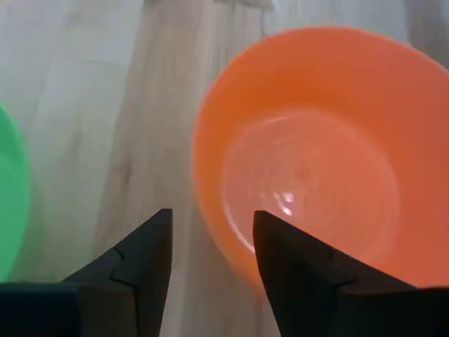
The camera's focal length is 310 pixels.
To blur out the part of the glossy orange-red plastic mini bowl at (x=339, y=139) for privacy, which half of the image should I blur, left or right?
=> Right.
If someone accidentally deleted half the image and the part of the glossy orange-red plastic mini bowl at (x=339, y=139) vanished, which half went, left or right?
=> Right.
